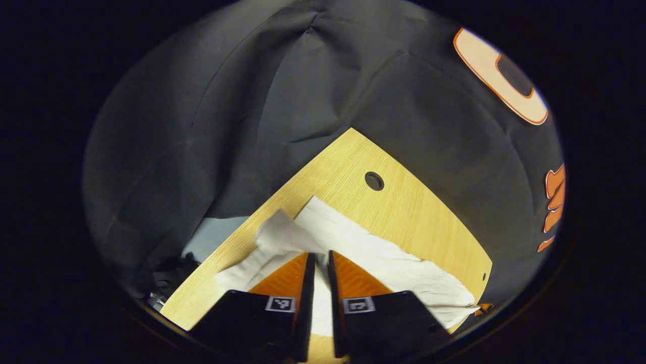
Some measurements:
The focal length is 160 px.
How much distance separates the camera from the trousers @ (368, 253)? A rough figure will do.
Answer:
around 26 centimetres
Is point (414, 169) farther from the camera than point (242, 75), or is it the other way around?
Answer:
point (414, 169)
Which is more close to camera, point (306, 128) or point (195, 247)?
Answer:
point (306, 128)
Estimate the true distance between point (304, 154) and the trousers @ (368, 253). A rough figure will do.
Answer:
around 33 centimetres
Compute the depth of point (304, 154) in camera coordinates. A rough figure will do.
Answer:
around 45 centimetres
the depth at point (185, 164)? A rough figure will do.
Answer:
around 35 centimetres
